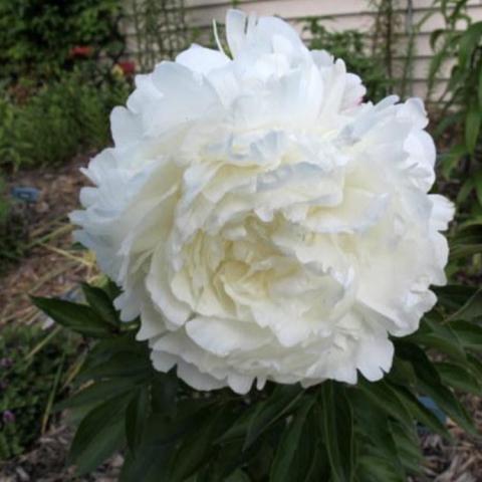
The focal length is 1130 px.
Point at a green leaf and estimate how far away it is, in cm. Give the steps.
Pixel: (434, 384)
Endpoints: (399, 340), (473, 433)
Span in pixels = √((473 - 399)² + (433 - 340)²) = 119 px
Real span ≈ 6.2 cm
Depth = focal length · real span / span in pixels = 1130 · 6.2 / 119 = 58.9 cm
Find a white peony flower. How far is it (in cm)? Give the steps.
Pixel: (267, 213)
Endpoints: (141, 77), (391, 364)
Span in pixels = √((391 - 141)² + (364 - 77)²) = 381 px
Real span ≈ 17.3 cm
Depth = focal length · real span / span in pixels = 1130 · 17.3 / 381 = 51.3 cm
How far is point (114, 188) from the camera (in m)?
0.516
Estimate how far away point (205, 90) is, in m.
0.512
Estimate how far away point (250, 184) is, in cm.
50.2
